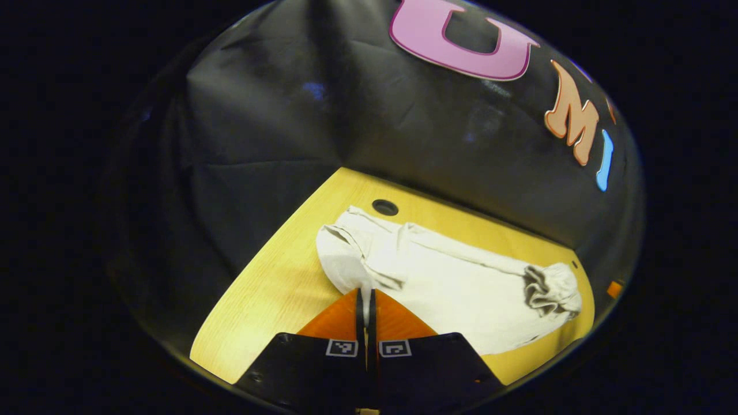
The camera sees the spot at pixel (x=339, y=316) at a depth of 10 centimetres.
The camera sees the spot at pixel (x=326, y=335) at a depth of 8 centimetres.
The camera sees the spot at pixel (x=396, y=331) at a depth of 8 centimetres.
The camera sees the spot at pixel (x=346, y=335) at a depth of 8 centimetres.
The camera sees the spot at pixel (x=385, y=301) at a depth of 12 centimetres.
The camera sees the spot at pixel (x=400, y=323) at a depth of 9 centimetres.
